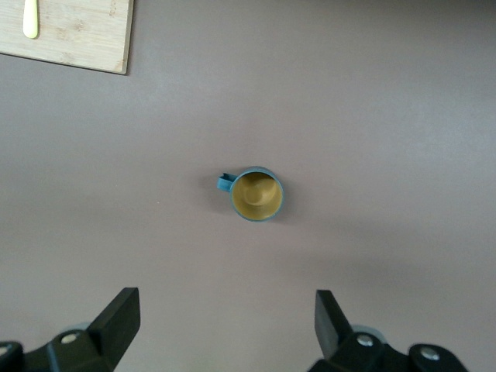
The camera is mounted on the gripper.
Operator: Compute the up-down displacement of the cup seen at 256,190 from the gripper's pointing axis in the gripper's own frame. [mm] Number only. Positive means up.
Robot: 8
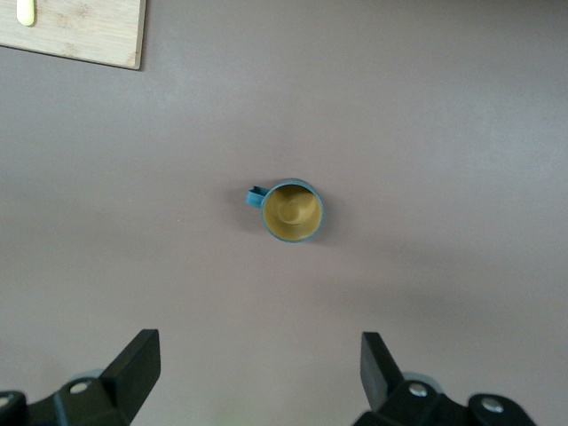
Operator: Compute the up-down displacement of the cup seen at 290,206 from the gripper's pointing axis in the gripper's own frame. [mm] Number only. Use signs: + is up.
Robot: 27
